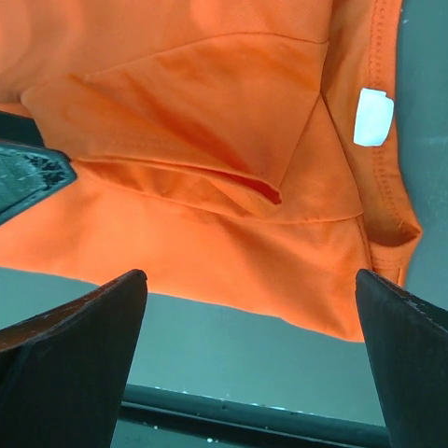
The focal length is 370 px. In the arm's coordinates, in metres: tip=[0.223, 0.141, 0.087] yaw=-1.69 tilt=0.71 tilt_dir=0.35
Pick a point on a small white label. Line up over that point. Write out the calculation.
Small white label: at (374, 107)
Spot straight below the gripper: (292, 236)
Gap right in the image ≈ 0.039 m
Gap up in the image ≈ 0.069 m
Image right, in the arm's axes = (cos(yaw), sin(yaw)) = (cos(-1.69), sin(-1.69)) = (-0.119, -0.993)
Image up, in the arm's axes = (-sin(yaw), cos(yaw)) = (0.993, -0.119)
Move = gap right * image right + gap up * image up = 0.039 * (-0.119, -0.993) + 0.069 * (0.993, -0.119) = (0.064, -0.047) m
New position = tip + move = (0.223, 0.141) + (0.064, -0.047) = (0.287, 0.094) m
Distance to move = sqrt(0.064^2 + (-0.047)^2) = 0.079 m
Lined up to begin with (within 0.02 m)? 0.079 >= 0.02, so no
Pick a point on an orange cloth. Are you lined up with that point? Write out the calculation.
Orange cloth: at (200, 116)
Spot straight below the gripper: (292, 236)
Gap right in the image ≈ -0.055 m
Gap up in the image ≈ 0.065 m
Image right, in the arm's axes = (cos(yaw), sin(yaw)) = (cos(-1.69), sin(-1.69)) = (-0.119, -0.993)
Image up, in the arm's axes = (-sin(yaw), cos(yaw)) = (0.993, -0.119)
Move = gap right * image right + gap up * image up = -0.055 * (-0.119, -0.993) + 0.065 * (0.993, -0.119) = (0.071, 0.047) m
New position = tip + move = (0.223, 0.141) + (0.071, 0.047) = (0.294, 0.188) m
Distance to move = sqrt(0.071^2 + 0.047^2) = 0.085 m
Lined up (within 0.02 m)? 0.085 >= 0.02, so no
